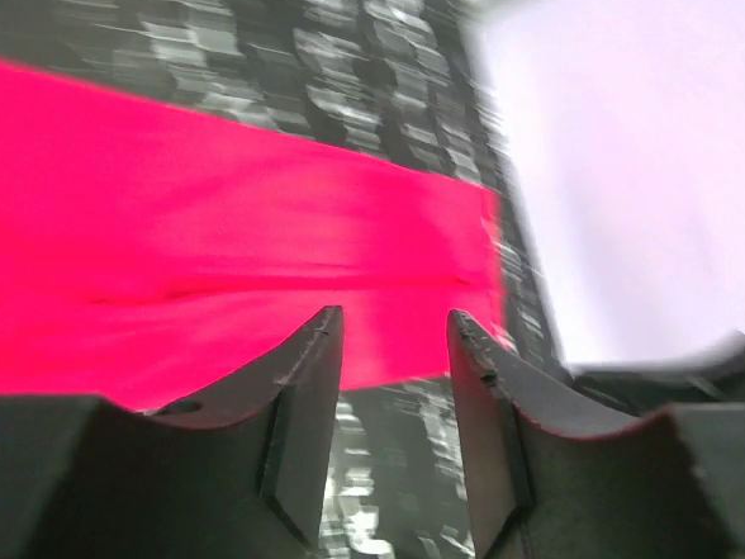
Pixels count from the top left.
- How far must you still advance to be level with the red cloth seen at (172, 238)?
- 6.0 in
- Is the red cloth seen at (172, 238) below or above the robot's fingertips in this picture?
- above
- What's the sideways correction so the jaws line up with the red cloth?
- 6.3 in to the left
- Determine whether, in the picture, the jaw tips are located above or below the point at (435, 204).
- below
